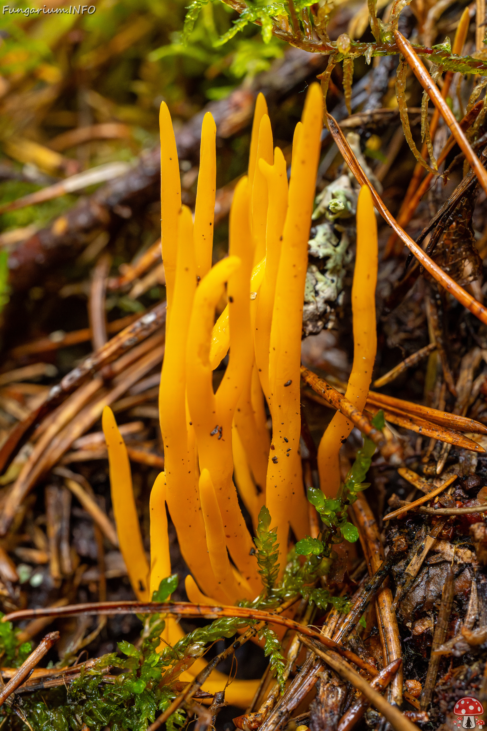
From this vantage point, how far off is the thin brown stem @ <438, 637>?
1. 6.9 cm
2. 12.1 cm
1
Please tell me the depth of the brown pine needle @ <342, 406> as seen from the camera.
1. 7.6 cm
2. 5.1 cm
1
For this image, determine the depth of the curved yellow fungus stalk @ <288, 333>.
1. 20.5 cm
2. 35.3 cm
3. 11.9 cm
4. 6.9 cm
4
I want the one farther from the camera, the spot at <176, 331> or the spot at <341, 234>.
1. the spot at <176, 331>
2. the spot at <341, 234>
2
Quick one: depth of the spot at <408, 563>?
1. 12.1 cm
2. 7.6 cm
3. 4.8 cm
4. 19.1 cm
2
